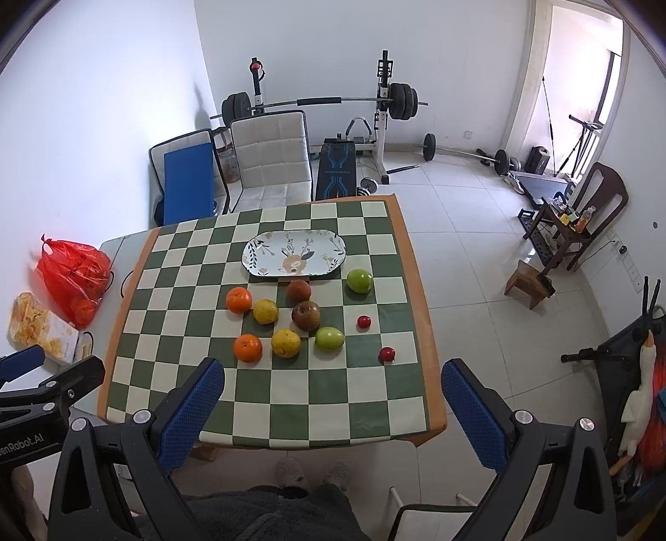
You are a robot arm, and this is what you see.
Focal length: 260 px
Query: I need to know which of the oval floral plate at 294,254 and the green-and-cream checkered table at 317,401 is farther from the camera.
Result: The oval floral plate is the farther one.
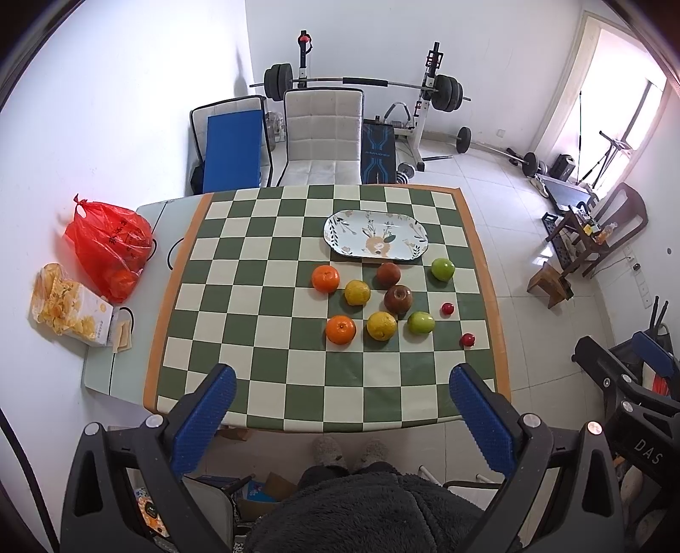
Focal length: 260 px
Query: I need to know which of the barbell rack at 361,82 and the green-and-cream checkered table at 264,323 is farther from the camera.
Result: The barbell rack is the farther one.
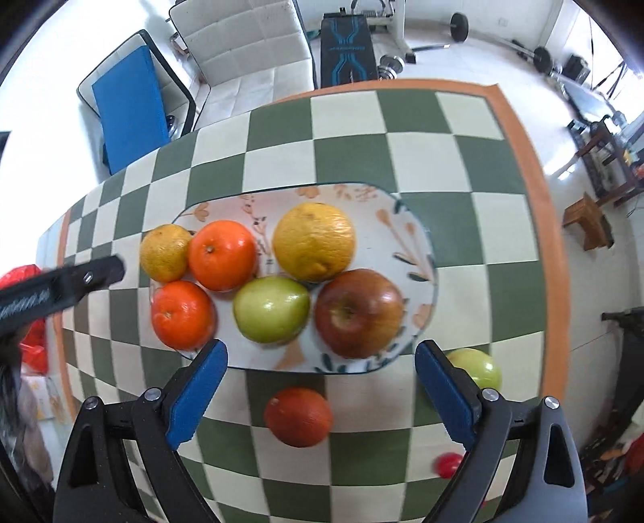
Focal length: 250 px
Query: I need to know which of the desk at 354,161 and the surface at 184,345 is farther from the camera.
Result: The desk at 354,161 is the farther one.
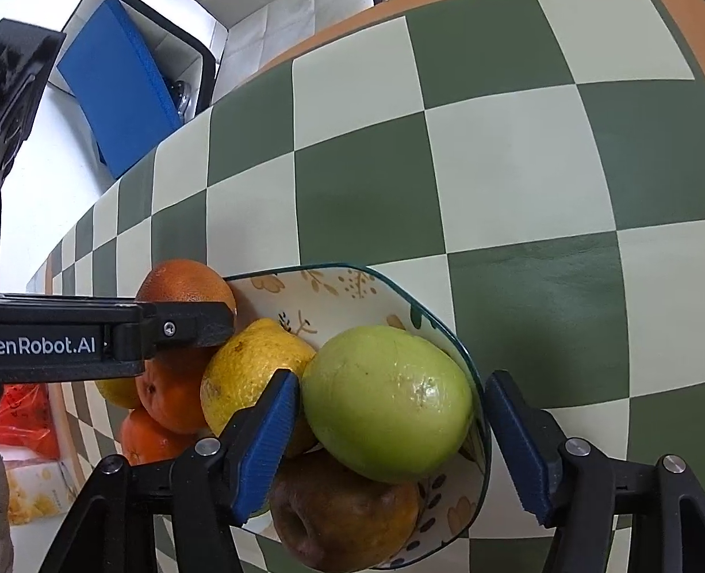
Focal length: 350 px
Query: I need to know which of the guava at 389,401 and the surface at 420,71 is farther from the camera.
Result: The surface at 420,71 is the farther one.
